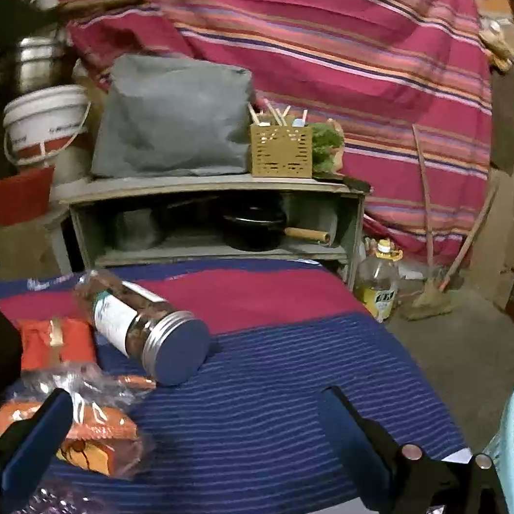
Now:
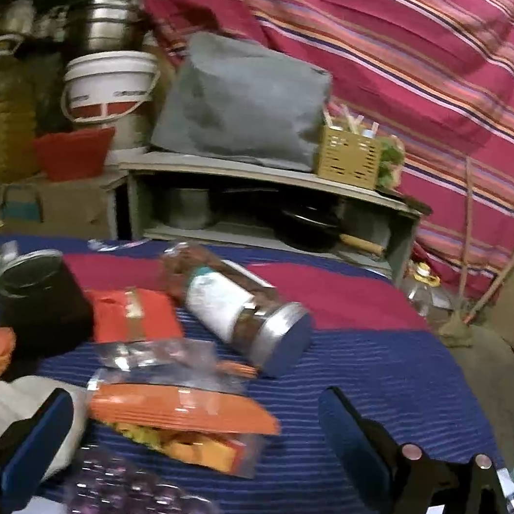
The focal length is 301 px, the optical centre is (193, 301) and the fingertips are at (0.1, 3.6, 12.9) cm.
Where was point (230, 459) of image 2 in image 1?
[110, 464]
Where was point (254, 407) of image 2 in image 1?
[122, 415]
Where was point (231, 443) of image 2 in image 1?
[106, 448]
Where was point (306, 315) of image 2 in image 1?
[188, 322]
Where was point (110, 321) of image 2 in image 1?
[34, 352]
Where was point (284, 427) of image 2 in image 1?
[183, 432]
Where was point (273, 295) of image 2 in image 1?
[163, 308]
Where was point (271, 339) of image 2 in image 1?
[151, 350]
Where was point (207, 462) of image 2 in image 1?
[95, 467]
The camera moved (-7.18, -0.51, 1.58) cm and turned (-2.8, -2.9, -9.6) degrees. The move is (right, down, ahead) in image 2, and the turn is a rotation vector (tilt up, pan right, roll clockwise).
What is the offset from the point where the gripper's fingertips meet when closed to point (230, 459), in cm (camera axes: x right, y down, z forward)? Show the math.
Match in image 1: (110, 464)
Lens distortion: too large to triangulate
Depth ≈ 13.7 cm
Right of the camera ≈ 1.9 cm
Down from the camera ≈ 8.0 cm
Offset = (right, down, depth) - fingertips = (1.9, 8.0, 13.7) - (0.1, 3.6, 12.9) = (1.8, 4.4, 0.8) cm
Would the fingertips close on that exact spot? no
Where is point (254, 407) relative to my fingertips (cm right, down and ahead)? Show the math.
Match in image 1: (122, 415)
Lens distortion: too large to triangulate
Depth ≈ 13.7 cm
Right of the camera ≈ 2.9 cm
Down from the camera ≈ 5.1 cm
Offset = (right, down, depth) - fingertips = (2.9, 5.1, 13.7) - (0.1, 3.6, 12.9) = (2.8, 1.5, 0.8) cm
Would the fingertips close on that exact spot? maybe
